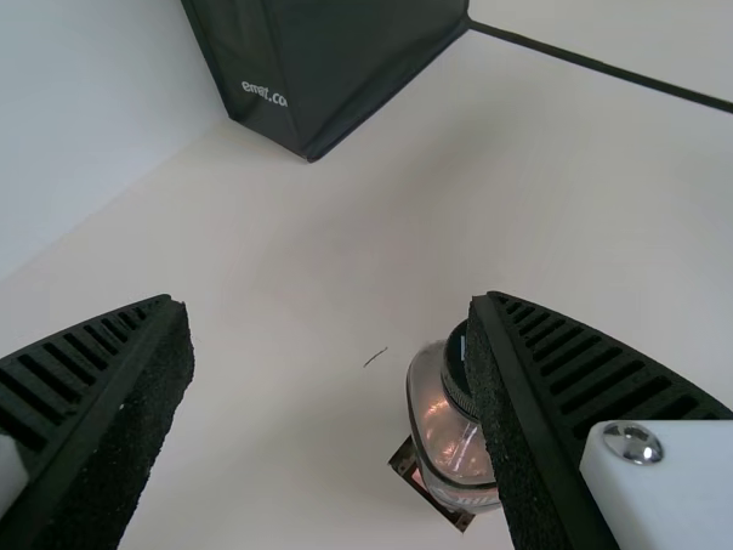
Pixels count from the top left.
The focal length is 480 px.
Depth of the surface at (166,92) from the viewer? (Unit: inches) 18.1 inches
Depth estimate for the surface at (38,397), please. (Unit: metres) 0.081 metres
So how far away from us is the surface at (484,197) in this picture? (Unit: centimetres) 42.8 centimetres
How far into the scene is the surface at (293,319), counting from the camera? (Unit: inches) 14.9 inches
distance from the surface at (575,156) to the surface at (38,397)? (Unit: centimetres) 46.3 centimetres
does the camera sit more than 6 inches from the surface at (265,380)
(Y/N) Y
